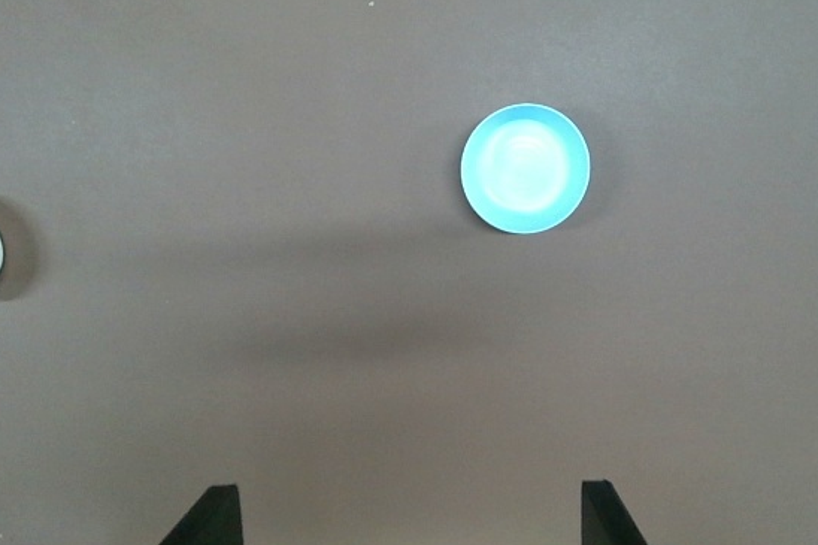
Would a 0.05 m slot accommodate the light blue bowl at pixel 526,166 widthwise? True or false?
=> false
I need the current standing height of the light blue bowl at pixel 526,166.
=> I'd say 0.025 m.
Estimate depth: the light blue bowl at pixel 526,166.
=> Its depth is about 0.568 m.
